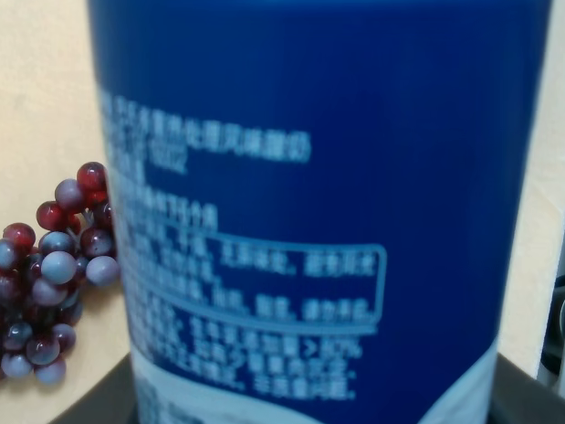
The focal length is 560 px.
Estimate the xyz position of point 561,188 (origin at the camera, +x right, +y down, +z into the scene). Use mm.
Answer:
(174, -14, 349)

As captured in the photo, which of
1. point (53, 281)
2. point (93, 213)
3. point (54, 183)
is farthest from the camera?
point (54, 183)

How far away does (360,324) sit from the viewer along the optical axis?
6.3 centimetres

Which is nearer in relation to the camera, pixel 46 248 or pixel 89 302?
pixel 46 248

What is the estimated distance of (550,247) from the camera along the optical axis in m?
0.34

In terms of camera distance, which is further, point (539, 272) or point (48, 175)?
point (48, 175)

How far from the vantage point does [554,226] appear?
34.4cm

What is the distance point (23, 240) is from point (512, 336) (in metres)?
0.29

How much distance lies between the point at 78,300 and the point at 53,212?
58 millimetres

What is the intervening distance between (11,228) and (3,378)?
0.10 metres

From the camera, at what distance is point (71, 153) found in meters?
0.39

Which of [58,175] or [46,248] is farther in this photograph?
[58,175]

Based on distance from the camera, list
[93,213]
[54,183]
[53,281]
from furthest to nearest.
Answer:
[54,183], [93,213], [53,281]

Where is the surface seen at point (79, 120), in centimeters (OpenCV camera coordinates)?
(-14.3, -6.5, 39.8)

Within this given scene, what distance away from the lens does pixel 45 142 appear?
0.40 m

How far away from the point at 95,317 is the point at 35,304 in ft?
0.14

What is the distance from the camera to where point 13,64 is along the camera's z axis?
414 mm

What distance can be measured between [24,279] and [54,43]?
0.19 metres

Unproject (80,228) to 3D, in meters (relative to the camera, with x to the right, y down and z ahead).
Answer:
(-0.126, 0.011, 0.352)

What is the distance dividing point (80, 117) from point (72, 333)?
15.0cm

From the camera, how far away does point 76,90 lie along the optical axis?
404mm

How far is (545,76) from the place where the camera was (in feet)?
1.20

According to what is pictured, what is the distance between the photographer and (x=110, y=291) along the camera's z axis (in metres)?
0.37
